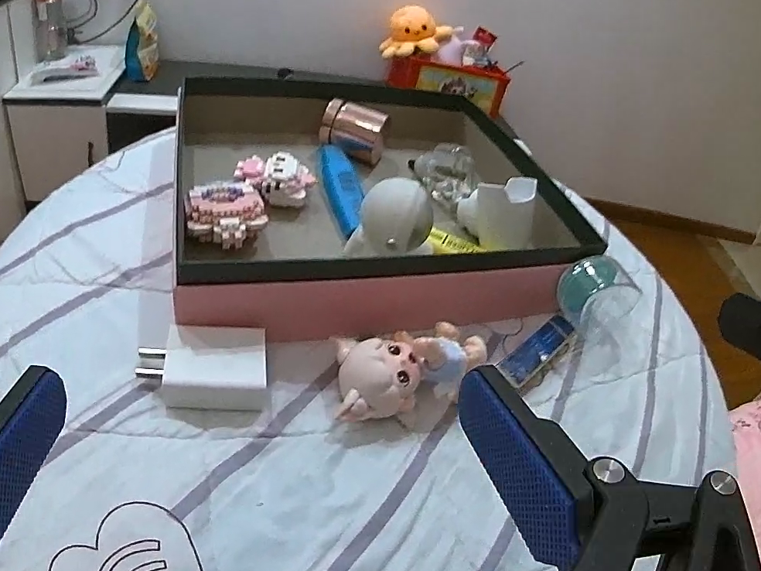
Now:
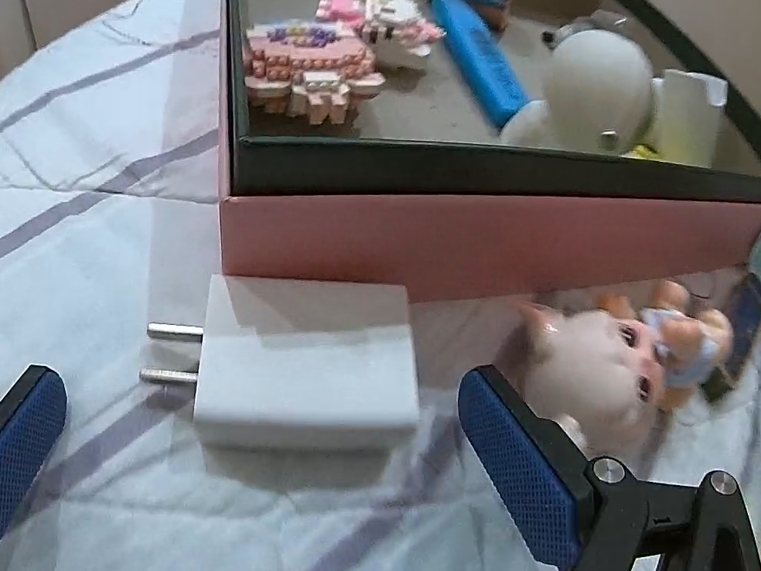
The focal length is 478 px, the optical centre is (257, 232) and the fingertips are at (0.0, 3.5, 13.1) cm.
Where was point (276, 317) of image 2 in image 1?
[200, 343]
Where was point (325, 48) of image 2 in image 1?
[235, 201]
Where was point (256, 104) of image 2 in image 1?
[193, 237]
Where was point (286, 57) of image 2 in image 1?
[210, 210]
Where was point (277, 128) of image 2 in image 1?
[202, 253]
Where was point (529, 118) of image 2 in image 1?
[356, 235]
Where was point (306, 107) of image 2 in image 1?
[221, 239]
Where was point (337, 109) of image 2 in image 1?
[238, 240]
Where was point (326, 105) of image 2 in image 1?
[232, 238]
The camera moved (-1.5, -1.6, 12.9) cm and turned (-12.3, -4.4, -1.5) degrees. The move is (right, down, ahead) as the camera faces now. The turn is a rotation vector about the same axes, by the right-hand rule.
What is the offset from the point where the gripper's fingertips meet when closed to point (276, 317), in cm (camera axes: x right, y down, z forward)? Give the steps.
Match in image 1: (200, 343)
Lens distortion: small
Without the rotation = (200, 343) rotated by (12.3, 4.4, 1.5) degrees = (237, 237)
Disparity in y = 237 − 317 = -80 px
Pixels from centre = 237 − 232 = 5 px
Depth = (focal length × move down − pixels from centre × move ahead) / disparity = (478 × (-1.6) − 5 × 12.9) / (-80) = (-764.8 − 64.5) / (-80) = -829.3 / (-80) = 10.4 cm
Right of the camera = (x − centre x) × depth / focal length = (276 − 257) × 10.4 / 478 = 0.4 cm
Down from the camera = (y − centre y) × depth / focal length = (317 − 232) × 10.4 / 478 = 1.8 cm
Offset = (right, down, depth) − fingertips = (0.4, 1.8, 10.4) − (0.0, 3.5, 13.1) = (0.4, -1.7, -2.7) cm
Would the fingertips close on that exact spot? no
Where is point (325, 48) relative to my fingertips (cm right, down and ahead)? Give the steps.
Match in image 1: (235, 201)
Lens distortion: too large to triangulate
Depth ≈ 16.3 cm
Right of the camera ≈ 2.5 cm
Down from the camera ≈ -6.7 cm
Offset = (right, down, depth) − fingertips = (2.5, -6.7, 16.3) − (0.0, 3.5, 13.1) = (2.5, -10.2, 3.2) cm
Would the fingertips close on that exact spot? no
